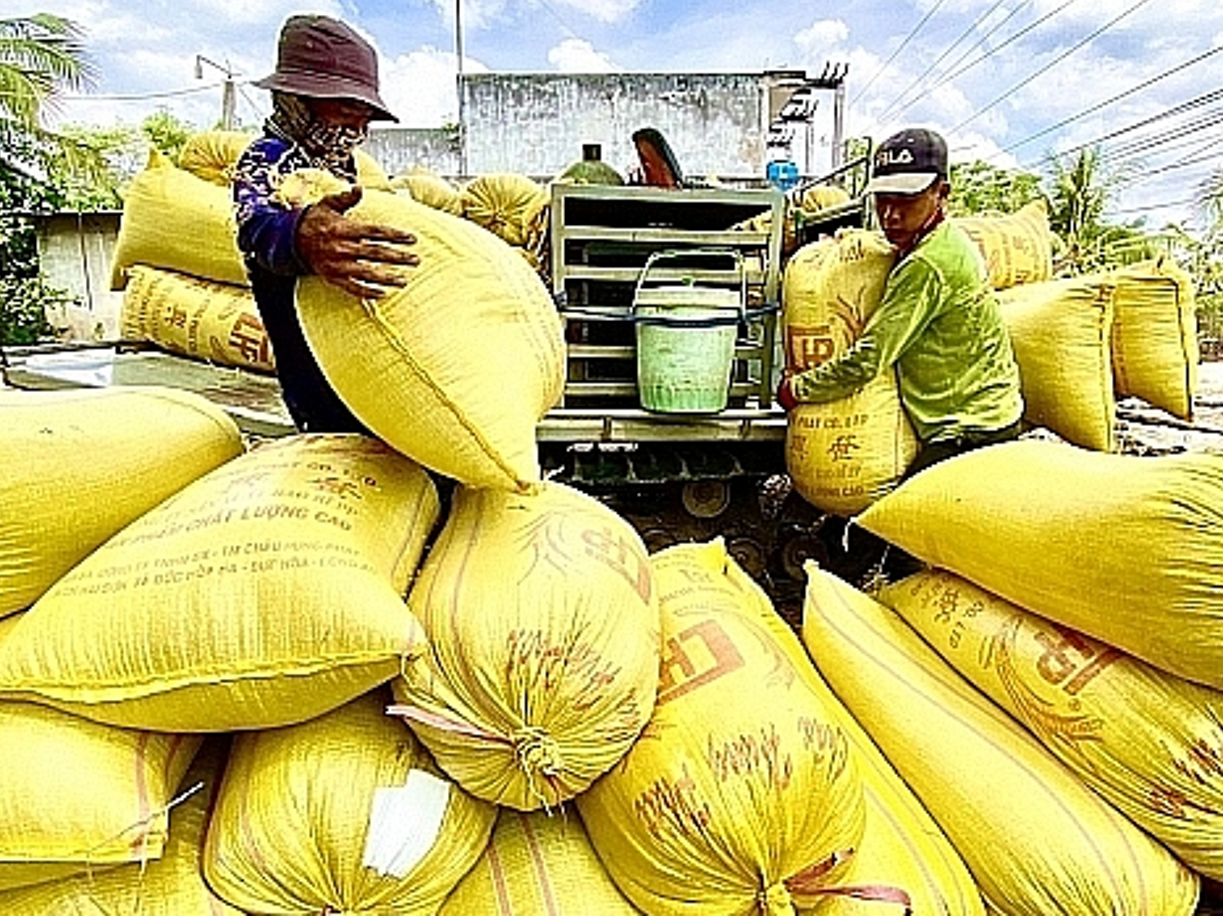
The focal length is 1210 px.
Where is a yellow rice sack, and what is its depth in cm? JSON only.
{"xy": [1169, 557], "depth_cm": 216.2}
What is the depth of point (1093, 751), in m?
2.326
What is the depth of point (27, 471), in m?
2.148
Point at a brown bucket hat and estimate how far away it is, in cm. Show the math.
Position in the image: (326, 64)
Edge pixels: (276, 40), (394, 114)
Apparent size = √((394 − 276)² + (114 − 40)²) = 139 px
Physical size ≈ 31.3 cm
Distance from the camera = focal length × physical size / apparent size = 1210 × 31.3 / 139 = 272.5 cm
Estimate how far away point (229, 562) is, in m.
2.017
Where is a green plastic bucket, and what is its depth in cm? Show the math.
Position in the image: (686, 345)
Edge pixels: (683, 413), (686, 279)
Apparent size = √((686 − 683)² + (413 − 279)²) = 134 px
Physical size ≈ 42.2 cm
Distance from the camera = focal length × physical size / apparent size = 1210 × 42.2 / 134 = 381.1 cm
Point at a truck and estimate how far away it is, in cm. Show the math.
Position in the image: (602, 374)
Edge pixels: (11, 350), (775, 381)
Apparent size = √((775 − 11)² + (381 − 350)²) = 765 px
Physical size ≈ 261.8 cm
Distance from the camera = focal length × physical size / apparent size = 1210 × 261.8 / 765 = 414.1 cm
